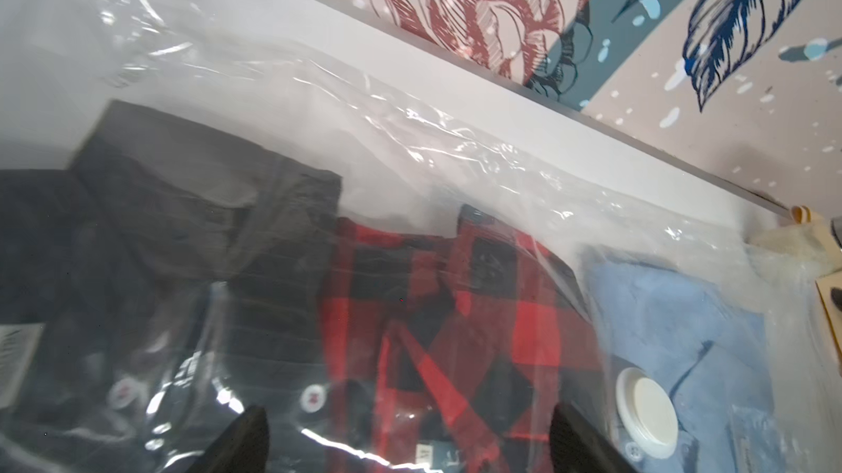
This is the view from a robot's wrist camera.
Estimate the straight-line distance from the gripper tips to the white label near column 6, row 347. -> 0.172 meters
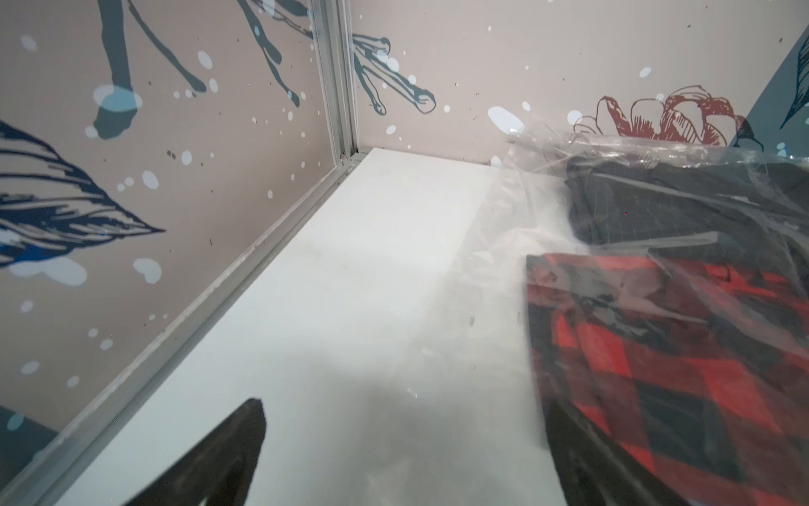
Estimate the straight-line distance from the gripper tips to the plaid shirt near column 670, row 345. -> 0.212 meters
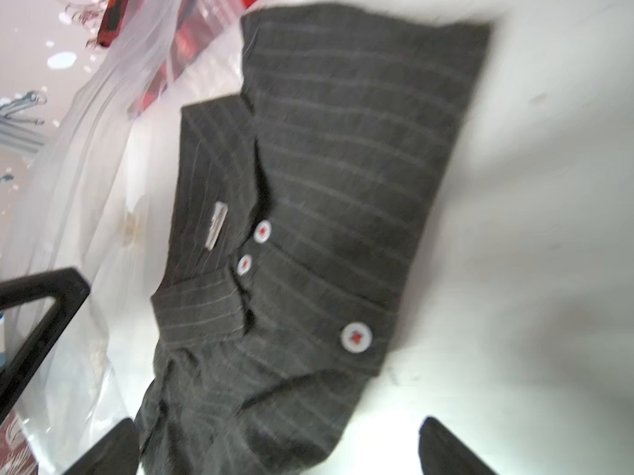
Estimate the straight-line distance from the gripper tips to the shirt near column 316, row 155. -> 0.125 meters
